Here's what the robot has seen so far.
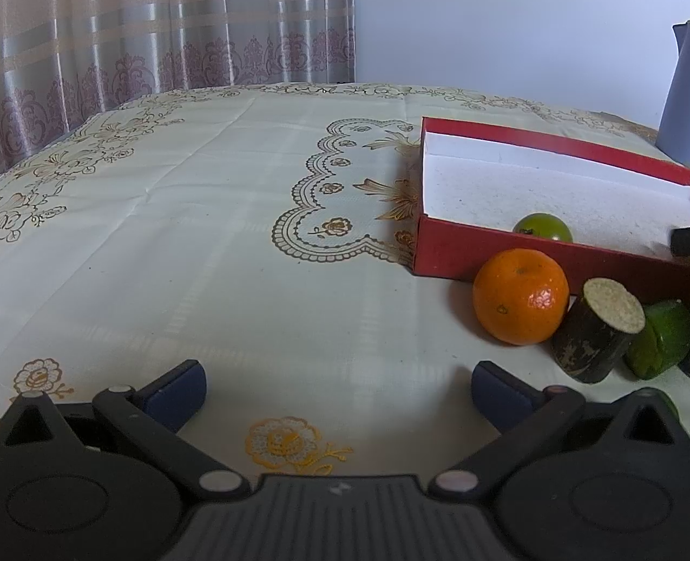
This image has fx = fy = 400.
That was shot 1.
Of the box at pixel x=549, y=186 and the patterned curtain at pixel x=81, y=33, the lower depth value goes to the box.
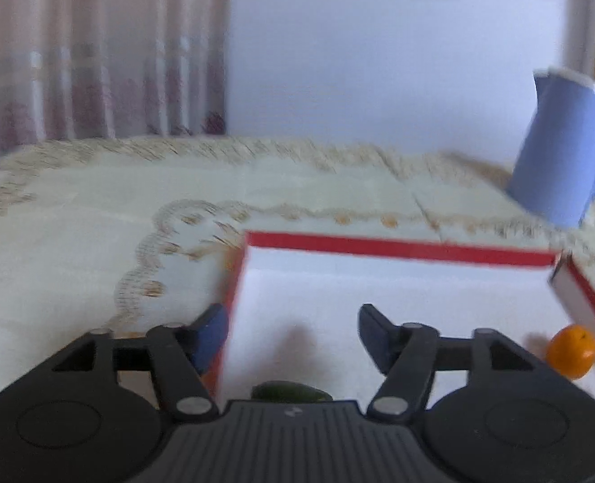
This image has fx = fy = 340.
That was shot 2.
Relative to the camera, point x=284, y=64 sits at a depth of 1.028 m.
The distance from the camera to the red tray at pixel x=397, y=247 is 0.258 m.
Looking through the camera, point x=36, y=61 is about 0.479 m away.
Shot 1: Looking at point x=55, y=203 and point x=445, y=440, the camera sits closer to point x=445, y=440.
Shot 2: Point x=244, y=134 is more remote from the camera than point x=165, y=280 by 0.970 m.
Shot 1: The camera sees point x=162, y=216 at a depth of 0.258 m.
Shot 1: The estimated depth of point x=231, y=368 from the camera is 0.158 m.
